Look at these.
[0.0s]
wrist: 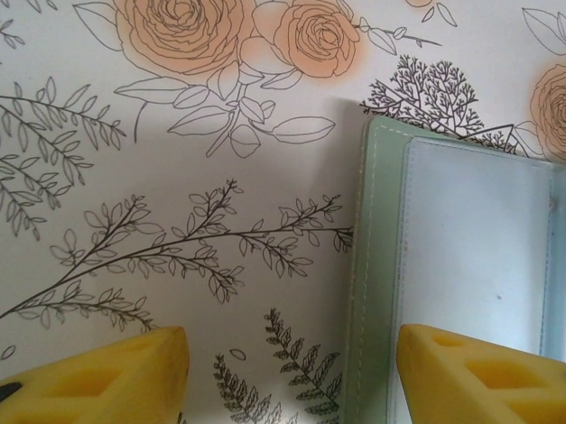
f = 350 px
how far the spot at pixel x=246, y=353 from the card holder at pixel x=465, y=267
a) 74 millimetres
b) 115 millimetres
a
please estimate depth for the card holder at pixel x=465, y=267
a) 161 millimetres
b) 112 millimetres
b
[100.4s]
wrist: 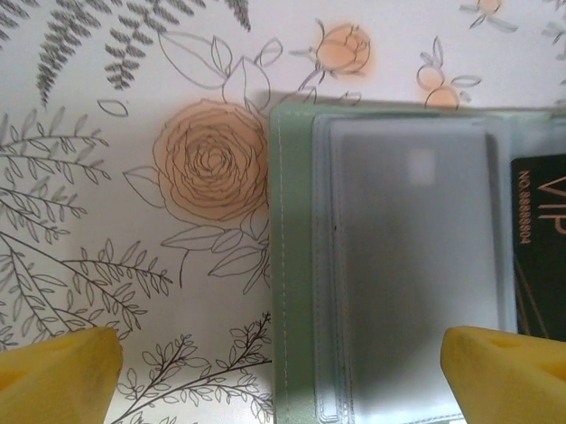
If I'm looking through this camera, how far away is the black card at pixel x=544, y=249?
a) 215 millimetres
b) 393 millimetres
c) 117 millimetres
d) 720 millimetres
c
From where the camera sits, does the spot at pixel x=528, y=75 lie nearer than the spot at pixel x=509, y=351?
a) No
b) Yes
a
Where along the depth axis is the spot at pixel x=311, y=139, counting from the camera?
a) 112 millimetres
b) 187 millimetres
a
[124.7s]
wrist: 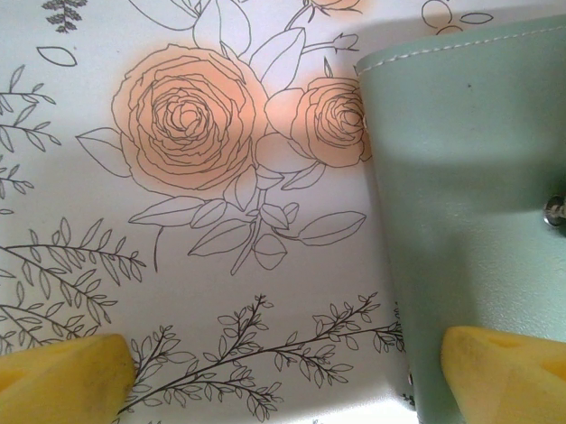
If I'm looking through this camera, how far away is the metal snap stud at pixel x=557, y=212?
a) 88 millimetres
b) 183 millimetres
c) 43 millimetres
a
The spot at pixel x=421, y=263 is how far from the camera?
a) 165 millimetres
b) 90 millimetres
b
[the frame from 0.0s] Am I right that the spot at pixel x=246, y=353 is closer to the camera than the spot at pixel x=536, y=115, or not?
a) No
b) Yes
b
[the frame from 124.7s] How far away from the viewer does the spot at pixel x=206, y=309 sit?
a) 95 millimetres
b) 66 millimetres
a
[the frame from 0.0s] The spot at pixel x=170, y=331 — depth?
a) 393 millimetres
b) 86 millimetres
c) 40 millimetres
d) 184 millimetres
b
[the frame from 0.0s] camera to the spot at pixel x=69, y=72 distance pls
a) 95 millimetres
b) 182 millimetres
a
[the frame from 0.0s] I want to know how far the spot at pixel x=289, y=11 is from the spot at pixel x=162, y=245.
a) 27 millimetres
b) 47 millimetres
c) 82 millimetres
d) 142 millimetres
c
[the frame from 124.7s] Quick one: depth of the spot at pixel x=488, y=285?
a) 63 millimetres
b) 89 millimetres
b
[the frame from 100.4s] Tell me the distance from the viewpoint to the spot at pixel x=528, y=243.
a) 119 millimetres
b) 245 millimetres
a
